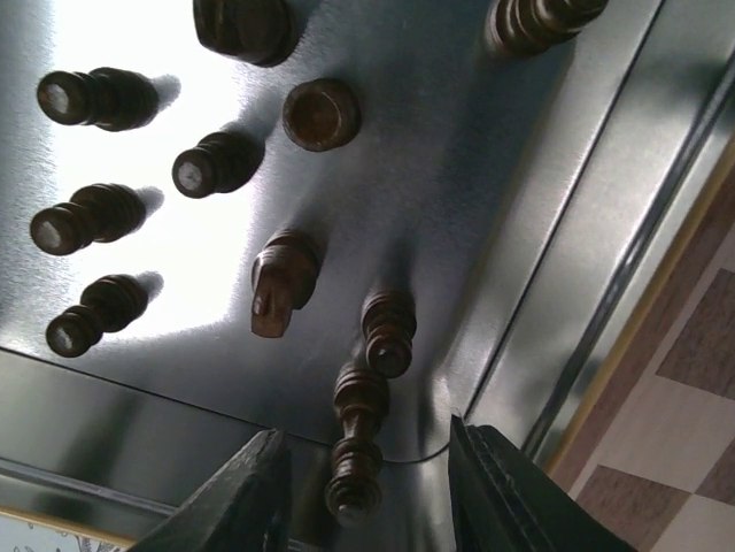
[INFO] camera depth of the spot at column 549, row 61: 121 millimetres
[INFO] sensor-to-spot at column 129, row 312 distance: 140 millimetres
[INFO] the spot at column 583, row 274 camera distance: 134 millimetres
